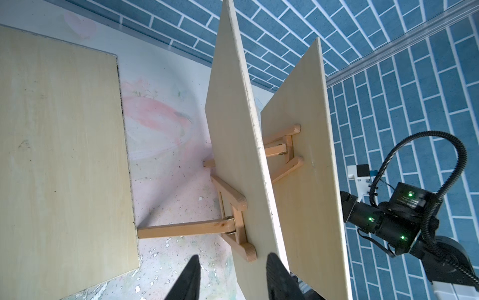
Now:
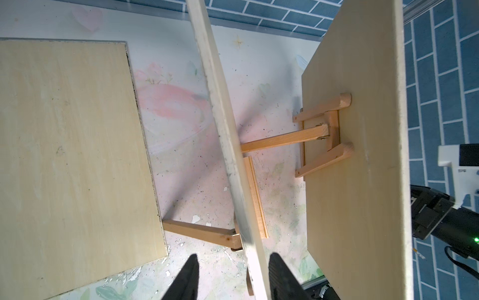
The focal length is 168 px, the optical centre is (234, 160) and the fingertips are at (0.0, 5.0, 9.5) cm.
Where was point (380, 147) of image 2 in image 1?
[320, 156]
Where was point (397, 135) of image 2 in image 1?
[329, 147]
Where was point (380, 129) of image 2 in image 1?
[319, 145]
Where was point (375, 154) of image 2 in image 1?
[318, 160]
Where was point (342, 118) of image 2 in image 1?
[295, 141]
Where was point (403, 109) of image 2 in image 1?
[330, 132]
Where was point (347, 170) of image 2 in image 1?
[300, 175]
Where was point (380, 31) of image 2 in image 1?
[316, 88]
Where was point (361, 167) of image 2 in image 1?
[309, 171]
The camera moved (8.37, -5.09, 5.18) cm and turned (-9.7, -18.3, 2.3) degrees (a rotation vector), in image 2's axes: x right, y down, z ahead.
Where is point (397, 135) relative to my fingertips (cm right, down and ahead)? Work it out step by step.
In image 1: (329, 147)
Lens distortion: small
Corrected for the turn = (329, 147) rotated by (9.7, 18.3, -2.3) degrees = (424, 102)
Parallax in y = 102 - 135 = -33 px
Pixels from centre = 102 - 160 = -58 px
Depth = (focal length * move down - pixels from centre * move ahead) / parallax = (168 * (-5.09) - (-58) * 5.18) / (-33) = (-855.12 - (-300.44)) / (-33) = -554.68 / (-33) = 16.8 cm
Right of the camera = (x - centre x) * depth / focal length = (397 - 234) * 16.8 / 168 = 16.3 cm
Down from the camera = (y - centre y) * depth / focal length = (135 - 160) * 16.8 / 168 = -2.5 cm
From the fingertips = (right, down, depth) - fingertips = (16.3, -2.5, 16.8) - (0.0, 5.0, 9.5) = (16.3, -7.5, 7.3) cm
Between the fingers? no
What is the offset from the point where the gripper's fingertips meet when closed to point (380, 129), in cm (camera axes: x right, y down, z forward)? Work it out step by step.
In image 1: (319, 145)
Lens distortion: small
Corrected for the turn = (319, 145) rotated by (9.7, 18.3, -2.3) degrees = (407, 101)
Parallax in y = 101 - 129 = -28 px
Pixels from centre = 101 - 160 = -59 px
Depth = (focal length * move down - pixels from centre * move ahead) / parallax = (168 * (-5.09) - (-59) * 5.18) / (-28) = (-855.12 - (-305.62)) / (-28) = -549.5 / (-28) = 19.6 cm
Right of the camera ≈ 17.2 cm
Down from the camera ≈ -3.4 cm
From the fingertips = (right, down, depth) - fingertips = (17.2, -3.4, 19.6) - (0.0, 5.0, 9.5) = (17.2, -8.4, 10.1) cm
Between the fingers? no
